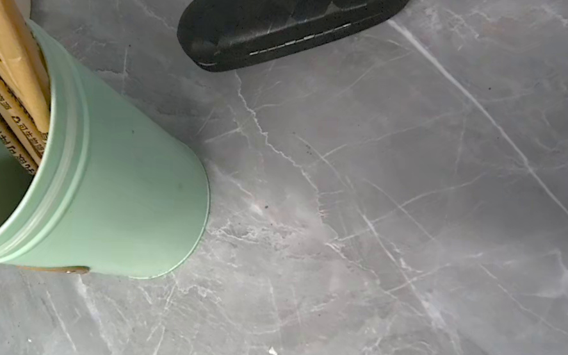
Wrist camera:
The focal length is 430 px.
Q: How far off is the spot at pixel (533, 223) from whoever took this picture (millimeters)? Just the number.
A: 267
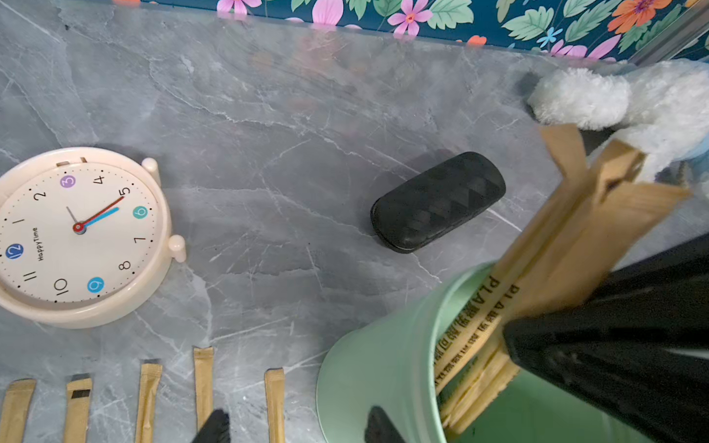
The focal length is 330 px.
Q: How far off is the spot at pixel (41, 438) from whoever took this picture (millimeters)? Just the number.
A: 173
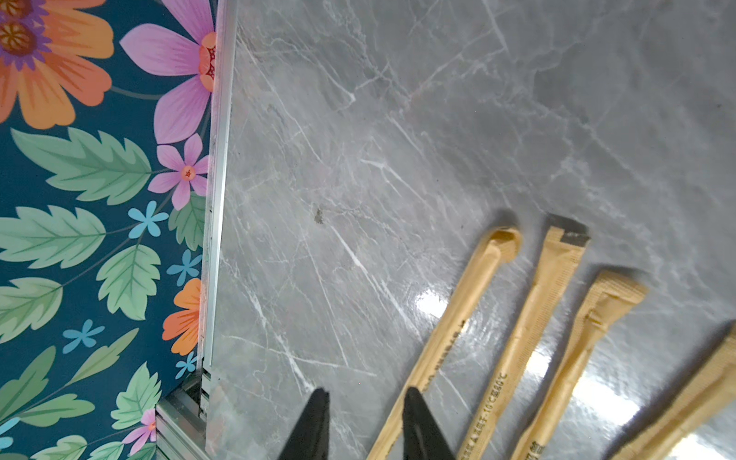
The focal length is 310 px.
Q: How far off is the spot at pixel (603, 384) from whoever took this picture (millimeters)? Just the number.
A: 133
